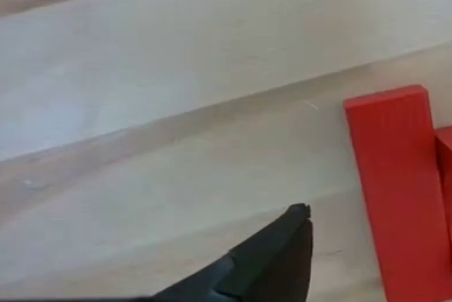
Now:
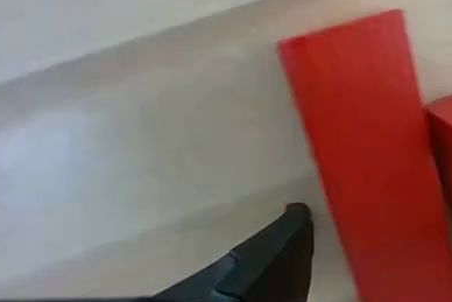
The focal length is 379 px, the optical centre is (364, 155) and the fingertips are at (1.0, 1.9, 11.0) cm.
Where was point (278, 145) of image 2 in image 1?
[335, 167]
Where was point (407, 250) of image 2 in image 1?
[418, 246]
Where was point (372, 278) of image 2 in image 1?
[393, 264]
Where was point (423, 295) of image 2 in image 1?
[428, 279]
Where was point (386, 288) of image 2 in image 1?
[402, 272]
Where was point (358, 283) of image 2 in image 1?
[381, 268]
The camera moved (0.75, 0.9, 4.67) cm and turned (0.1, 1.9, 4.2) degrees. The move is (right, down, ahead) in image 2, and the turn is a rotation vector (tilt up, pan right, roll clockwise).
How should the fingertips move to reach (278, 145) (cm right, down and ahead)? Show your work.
Same point in image 1: (335, 167)
Lens distortion: small
Without the rotation = (335, 167) rotated by (-0.1, -1.9, -4.2) degrees = (323, 170)
Disparity in x = 323 - 278 = 45 px
Pixels from centre = 323 - 364 = -41 px
Depth = (focal length · move right - pixels from centre · move ahead) / disparity = (379 · 0.75 - (-41) · 4.67) / 45 = (284.25 - (-191.47)) / 45 = 475.72 / 45 = 10.6 cm
Right of the camera = (x - centre x) · depth / focal length = (278 - 364) · 10.6 / 379 = -2.4 cm
Down from the camera = (y - centre y) · depth / focal length = (145 - 155) · 10.6 / 379 = -0.3 cm
From the fingertips = (right, down, depth) - fingertips = (-2.4, -0.3, 10.6) - (1.0, 1.9, 11.0) = (-3.4, -2.2, -0.4) cm
Would the fingertips close on that exact spot? no
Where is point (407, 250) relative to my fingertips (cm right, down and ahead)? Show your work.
Same point in image 1: (418, 246)
Lens distortion: small
Without the rotation = (418, 246) rotated by (-0.1, -1.9, -4.2) degrees = (412, 243)
Disparity in y = 243 - 250 = -7 px, too small to triangulate
Depth by eye ≈ 10.2 cm
Right of the camera = (x - centre x) · depth / focal length = (407 - 364) · 10.2 / 379 = 1.2 cm
Down from the camera = (y - centre y) · depth / focal length = (250 - 155) · 10.2 / 379 = 2.6 cm
From the fingertips = (right, down, depth) - fingertips = (1.2, 2.6, 10.2) - (1.0, 1.9, 11.0) = (0.2, 0.7, -0.8) cm
Would the fingertips close on that exact spot? yes
